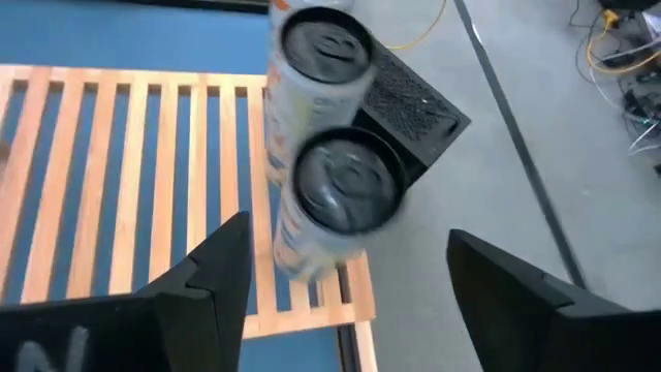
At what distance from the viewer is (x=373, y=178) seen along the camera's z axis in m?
0.15

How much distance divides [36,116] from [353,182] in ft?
0.97

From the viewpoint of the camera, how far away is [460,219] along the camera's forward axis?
1392 millimetres

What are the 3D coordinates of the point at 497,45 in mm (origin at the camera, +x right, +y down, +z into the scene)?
(990, -859, 2010)

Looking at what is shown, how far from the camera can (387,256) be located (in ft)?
4.12

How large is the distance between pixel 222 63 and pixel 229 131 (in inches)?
11.14

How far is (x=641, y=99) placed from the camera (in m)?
2.04

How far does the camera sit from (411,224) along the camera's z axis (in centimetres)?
133.3

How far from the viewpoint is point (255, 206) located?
11.31 inches

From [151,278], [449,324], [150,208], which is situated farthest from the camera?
[449,324]

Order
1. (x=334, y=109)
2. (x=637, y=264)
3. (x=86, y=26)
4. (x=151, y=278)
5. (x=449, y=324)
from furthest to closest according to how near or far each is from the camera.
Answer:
(x=637, y=264), (x=449, y=324), (x=86, y=26), (x=151, y=278), (x=334, y=109)

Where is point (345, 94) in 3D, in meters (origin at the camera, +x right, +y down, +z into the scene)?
(0.006, -0.047, 0.169)

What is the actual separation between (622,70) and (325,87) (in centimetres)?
279.3

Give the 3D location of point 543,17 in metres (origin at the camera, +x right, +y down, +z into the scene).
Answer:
(1.441, -1.172, 2.268)

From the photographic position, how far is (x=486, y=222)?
4.638 ft

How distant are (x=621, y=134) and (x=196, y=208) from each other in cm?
241.4

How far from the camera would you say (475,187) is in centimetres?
148.7

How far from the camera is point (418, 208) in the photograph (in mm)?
1374

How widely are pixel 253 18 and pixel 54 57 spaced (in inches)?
12.12

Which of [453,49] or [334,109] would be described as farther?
[453,49]

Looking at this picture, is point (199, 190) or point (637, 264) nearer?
point (199, 190)

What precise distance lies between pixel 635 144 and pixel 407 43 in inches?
56.32

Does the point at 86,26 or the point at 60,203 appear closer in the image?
the point at 60,203
